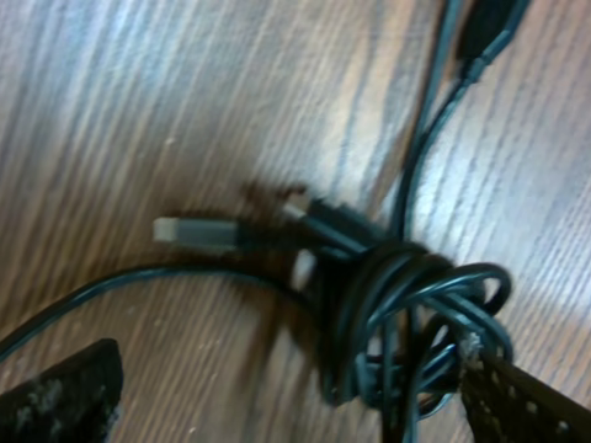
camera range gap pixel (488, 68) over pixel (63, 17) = 4 cm
